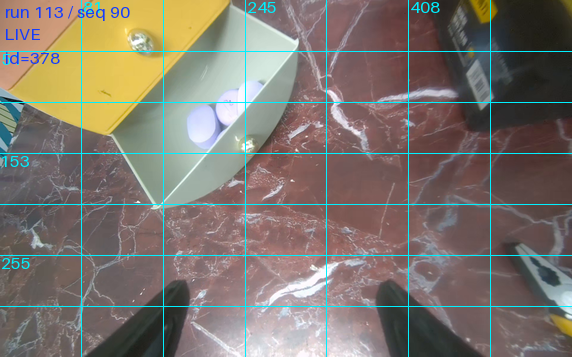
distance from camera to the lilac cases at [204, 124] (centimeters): 27.3
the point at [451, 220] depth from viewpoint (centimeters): 20.4
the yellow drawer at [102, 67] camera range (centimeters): 19.8
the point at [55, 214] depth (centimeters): 38.9
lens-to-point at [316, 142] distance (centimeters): 26.9
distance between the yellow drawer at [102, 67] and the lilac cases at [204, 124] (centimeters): 11.0
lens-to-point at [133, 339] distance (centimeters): 6.2
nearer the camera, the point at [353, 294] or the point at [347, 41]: point at [353, 294]
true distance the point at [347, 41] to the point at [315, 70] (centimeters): 6.1
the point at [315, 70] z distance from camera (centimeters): 29.8
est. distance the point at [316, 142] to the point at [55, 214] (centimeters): 51.1
